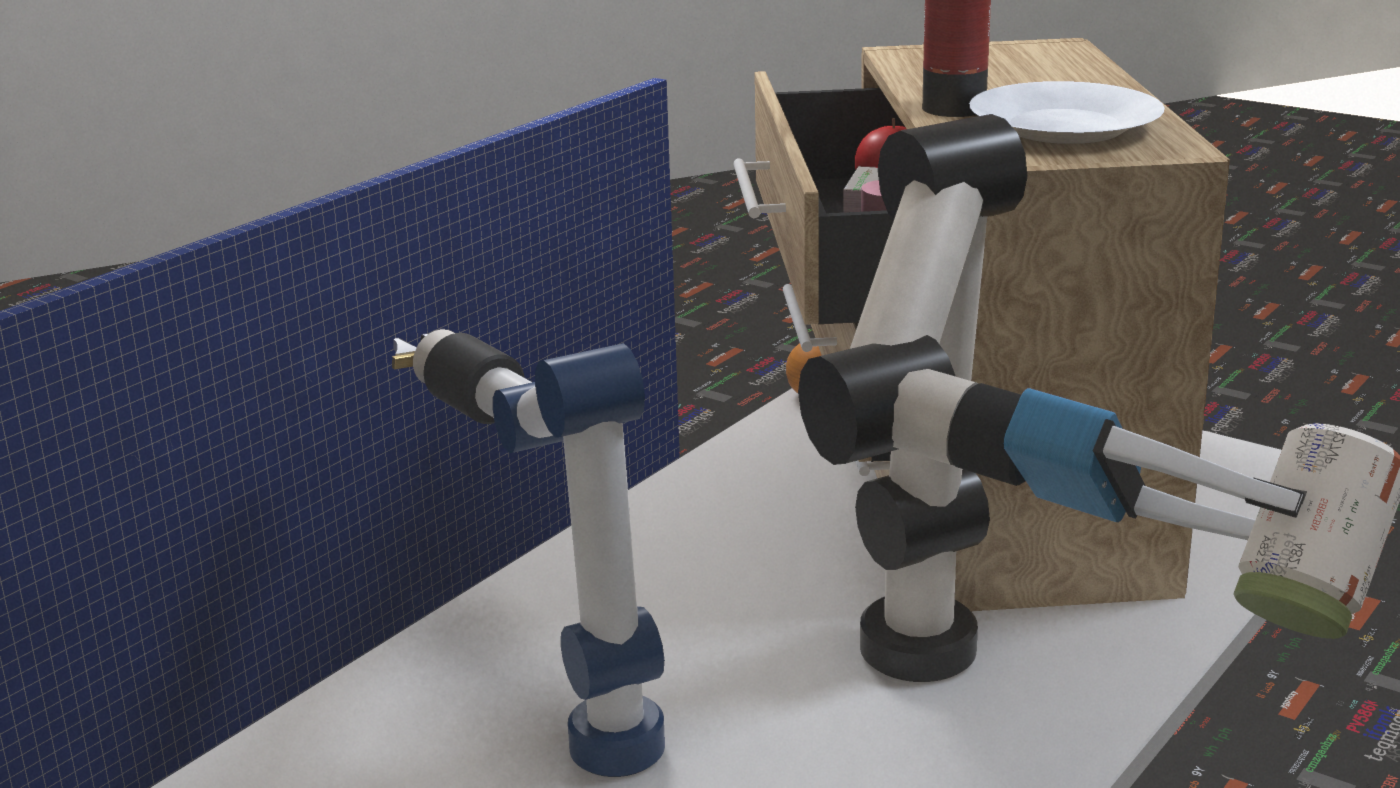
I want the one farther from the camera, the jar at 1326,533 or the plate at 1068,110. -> The plate.
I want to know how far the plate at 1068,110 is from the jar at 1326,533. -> Approx. 2.2 feet.
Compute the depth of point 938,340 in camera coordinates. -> Approx. 4.2 feet.
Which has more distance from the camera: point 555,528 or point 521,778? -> Point 555,528.
